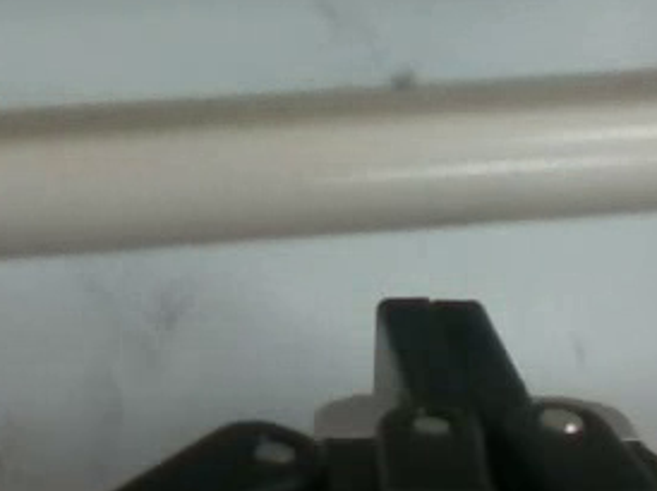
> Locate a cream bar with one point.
(x=154, y=173)
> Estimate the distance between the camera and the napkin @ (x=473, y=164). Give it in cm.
I don't see a napkin.
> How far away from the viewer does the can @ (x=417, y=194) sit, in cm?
I can't tell, because I don't see any can.
